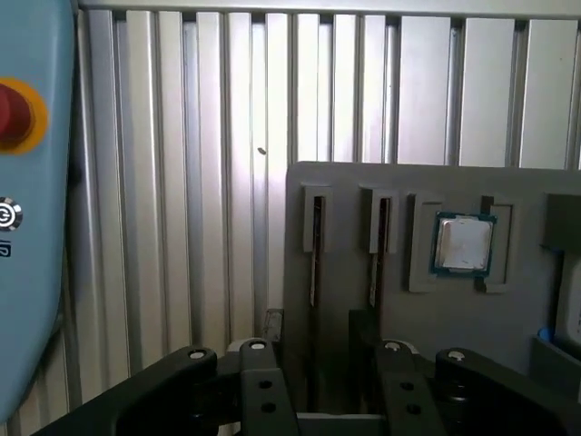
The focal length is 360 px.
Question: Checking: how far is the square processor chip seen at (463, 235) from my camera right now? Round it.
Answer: 21 cm.

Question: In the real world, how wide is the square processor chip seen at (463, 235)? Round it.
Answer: 4 cm.

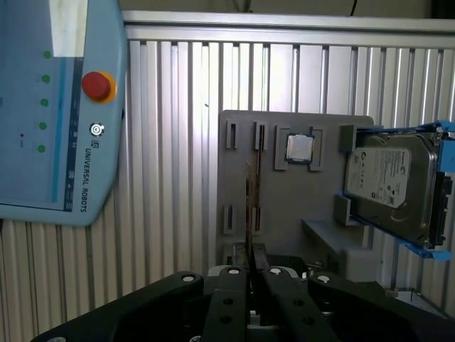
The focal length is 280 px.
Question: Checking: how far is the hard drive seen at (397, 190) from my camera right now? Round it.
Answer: 27 cm.

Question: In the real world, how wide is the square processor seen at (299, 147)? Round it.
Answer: 3 cm.

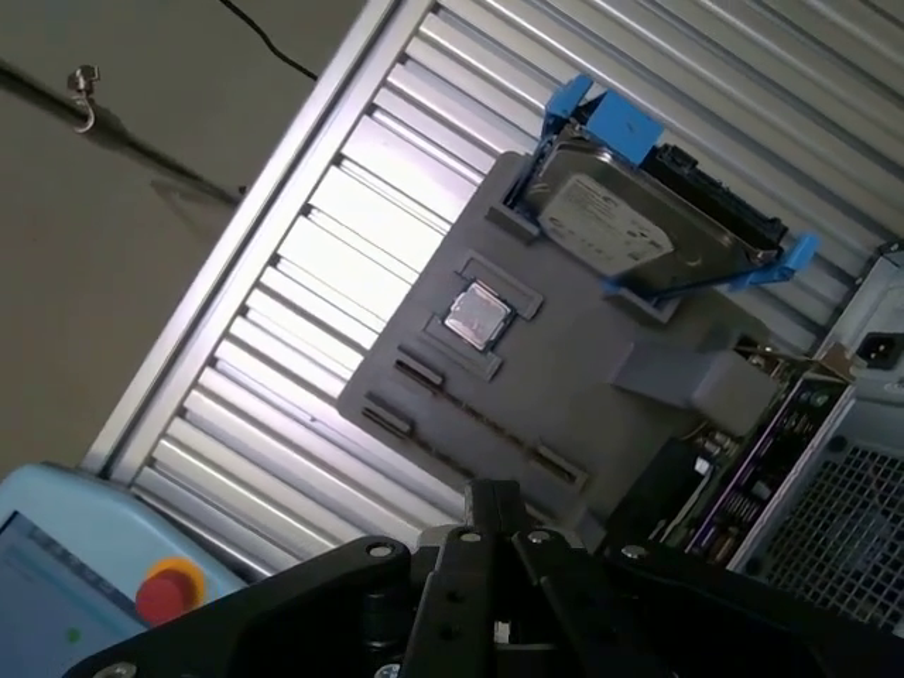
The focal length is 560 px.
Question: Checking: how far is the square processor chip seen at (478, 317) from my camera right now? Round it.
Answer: 35 cm.

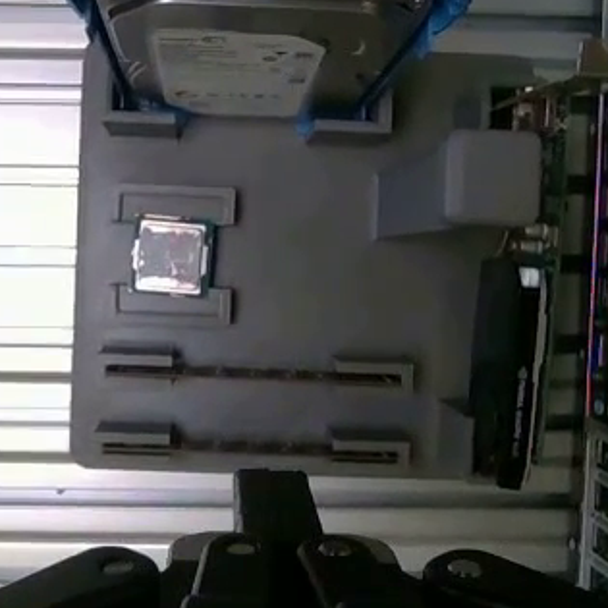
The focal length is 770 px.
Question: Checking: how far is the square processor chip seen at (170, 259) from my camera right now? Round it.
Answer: 35 cm.

